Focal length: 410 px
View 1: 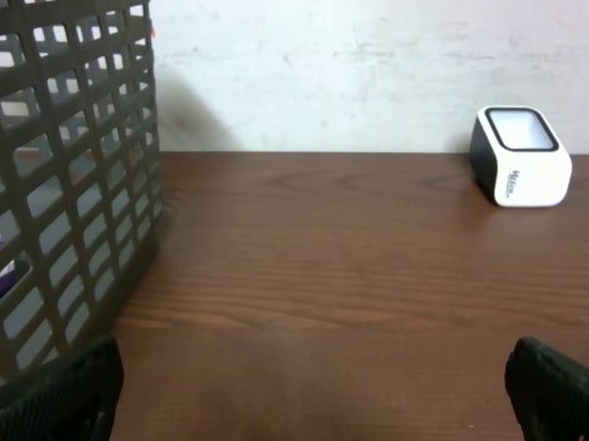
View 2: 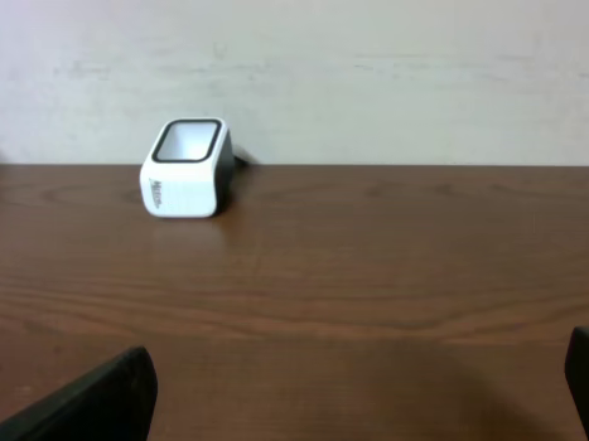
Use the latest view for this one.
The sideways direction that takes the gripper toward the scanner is left.
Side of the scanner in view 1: right.
